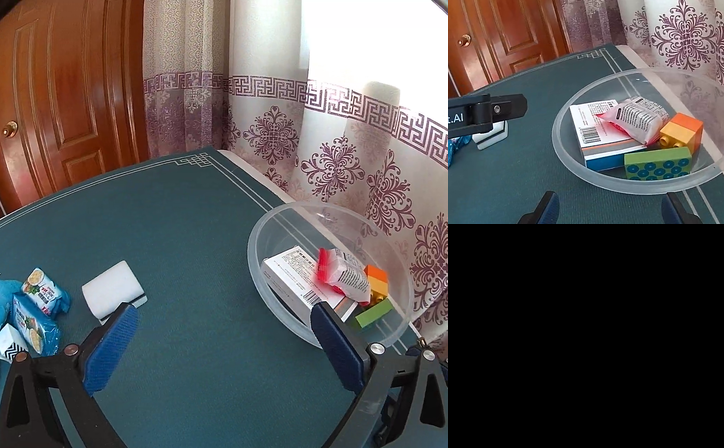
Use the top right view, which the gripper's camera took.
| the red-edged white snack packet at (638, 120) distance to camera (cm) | 18.9 |
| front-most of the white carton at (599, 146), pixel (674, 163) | pixel (674, 163) |
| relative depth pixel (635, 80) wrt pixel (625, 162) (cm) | 14.7 |
